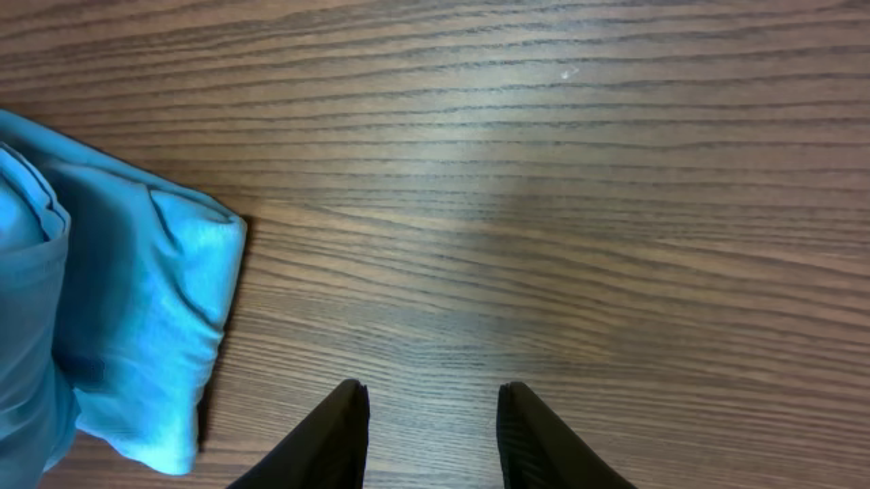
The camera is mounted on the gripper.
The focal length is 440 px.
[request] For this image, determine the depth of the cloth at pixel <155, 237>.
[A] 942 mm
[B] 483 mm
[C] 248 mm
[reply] C
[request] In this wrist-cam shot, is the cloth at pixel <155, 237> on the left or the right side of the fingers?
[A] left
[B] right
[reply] A
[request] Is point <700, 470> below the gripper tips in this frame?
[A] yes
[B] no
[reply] A
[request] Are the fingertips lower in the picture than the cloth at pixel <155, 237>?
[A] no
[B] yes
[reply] B
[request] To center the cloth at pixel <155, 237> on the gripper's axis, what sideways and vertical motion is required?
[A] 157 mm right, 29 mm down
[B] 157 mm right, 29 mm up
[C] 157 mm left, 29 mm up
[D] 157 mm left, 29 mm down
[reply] D
